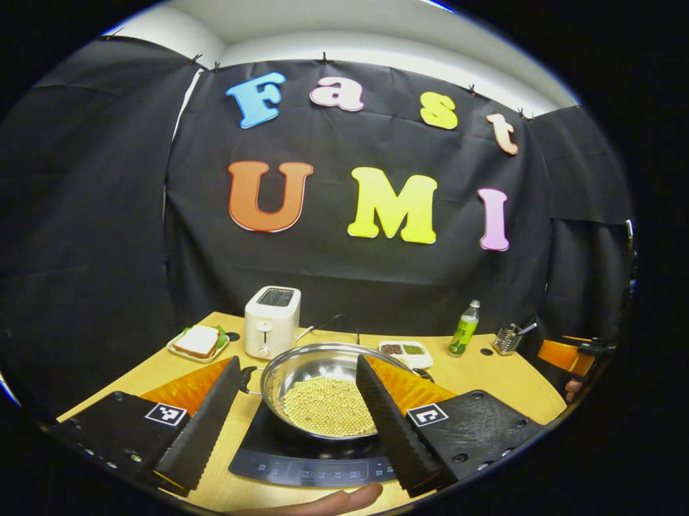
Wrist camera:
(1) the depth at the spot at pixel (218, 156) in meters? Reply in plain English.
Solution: Looking through the camera, the spot at pixel (218, 156) is about 0.700 metres away.
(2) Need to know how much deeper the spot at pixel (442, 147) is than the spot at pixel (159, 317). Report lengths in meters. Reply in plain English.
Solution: With the spot at pixel (159, 317) set to zero depth, the spot at pixel (442, 147) sits at 0.178 metres.
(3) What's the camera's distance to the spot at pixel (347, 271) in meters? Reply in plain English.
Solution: The camera is separated from the spot at pixel (347, 271) by 0.813 metres.
